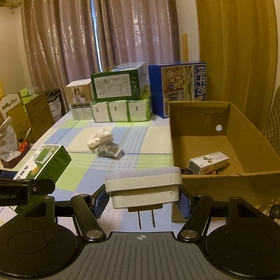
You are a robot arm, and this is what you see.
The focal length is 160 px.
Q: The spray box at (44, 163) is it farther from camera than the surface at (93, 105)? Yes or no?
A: No
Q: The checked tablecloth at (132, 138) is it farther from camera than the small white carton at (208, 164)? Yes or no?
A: Yes
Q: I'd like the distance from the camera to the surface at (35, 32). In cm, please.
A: 131.6 cm
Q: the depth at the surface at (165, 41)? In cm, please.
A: 134.4 cm
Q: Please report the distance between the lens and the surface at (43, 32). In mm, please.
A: 1322 mm
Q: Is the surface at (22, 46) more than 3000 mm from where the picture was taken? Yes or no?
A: No
